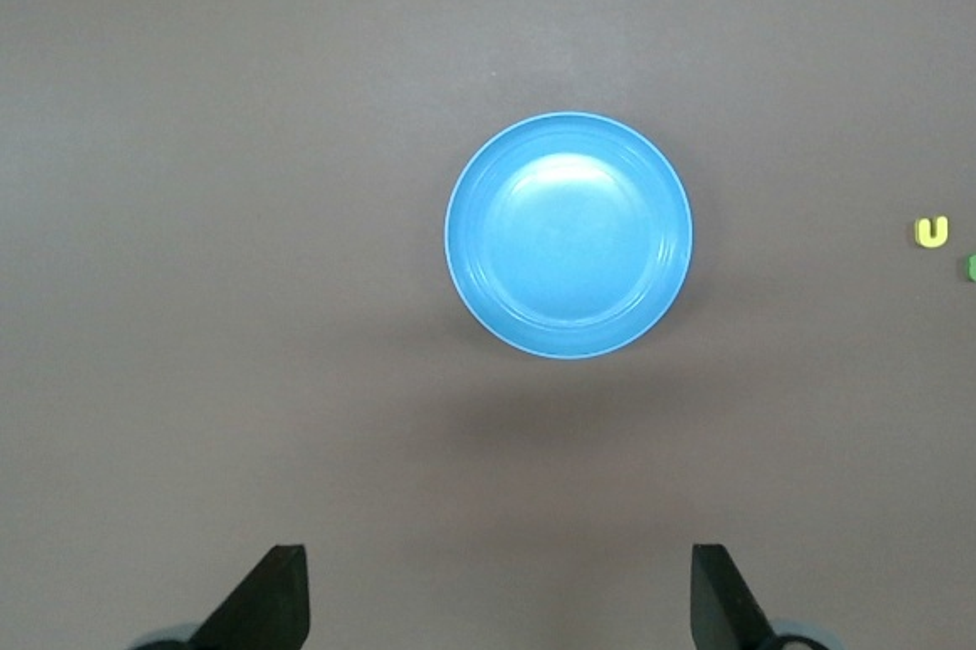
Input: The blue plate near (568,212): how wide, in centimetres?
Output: 19.6 cm.
